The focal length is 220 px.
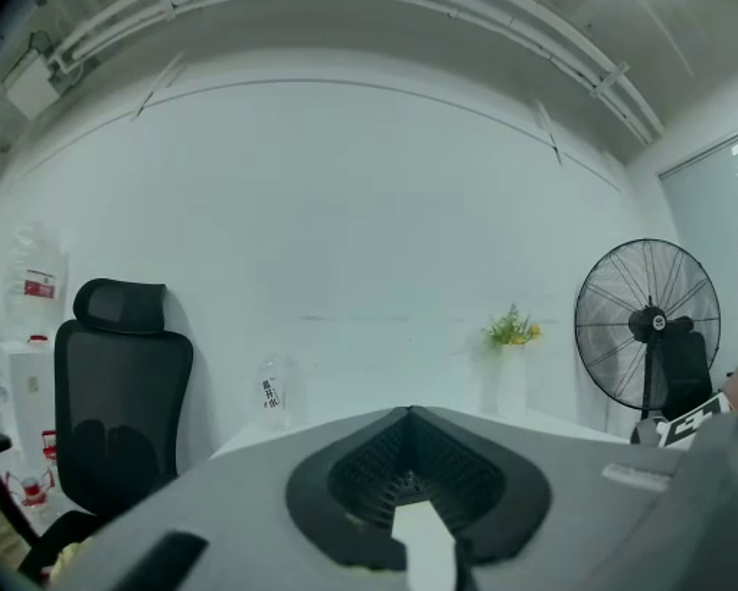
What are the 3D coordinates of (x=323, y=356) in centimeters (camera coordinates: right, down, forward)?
(-13.1, 17.4, 60.6)

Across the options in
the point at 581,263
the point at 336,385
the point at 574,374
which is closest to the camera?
the point at 336,385

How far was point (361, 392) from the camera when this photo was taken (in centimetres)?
59.7

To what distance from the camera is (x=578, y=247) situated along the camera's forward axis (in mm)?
778

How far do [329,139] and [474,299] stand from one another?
2.597ft

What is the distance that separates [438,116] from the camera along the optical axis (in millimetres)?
811

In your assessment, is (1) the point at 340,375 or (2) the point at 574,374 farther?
(2) the point at 574,374

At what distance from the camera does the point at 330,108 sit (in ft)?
2.484

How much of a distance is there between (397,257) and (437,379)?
16.00 inches

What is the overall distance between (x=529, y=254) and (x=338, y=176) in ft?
2.598

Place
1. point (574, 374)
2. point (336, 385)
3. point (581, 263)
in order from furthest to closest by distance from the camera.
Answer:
point (581, 263) → point (574, 374) → point (336, 385)

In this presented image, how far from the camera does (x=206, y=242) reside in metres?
0.625

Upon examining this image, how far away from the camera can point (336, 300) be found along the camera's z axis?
636mm

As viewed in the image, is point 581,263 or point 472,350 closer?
point 472,350

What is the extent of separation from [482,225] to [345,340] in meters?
0.638

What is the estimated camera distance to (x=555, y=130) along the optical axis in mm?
951

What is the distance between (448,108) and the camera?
0.831 meters

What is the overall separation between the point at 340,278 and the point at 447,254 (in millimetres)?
360

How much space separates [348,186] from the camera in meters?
0.699

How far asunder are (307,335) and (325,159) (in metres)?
0.603

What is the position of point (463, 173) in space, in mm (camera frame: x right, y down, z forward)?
(367, -498, 760)

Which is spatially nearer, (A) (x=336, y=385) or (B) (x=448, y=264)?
(A) (x=336, y=385)

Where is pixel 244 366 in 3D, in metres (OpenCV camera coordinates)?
(-0.365, 0.202, 0.581)
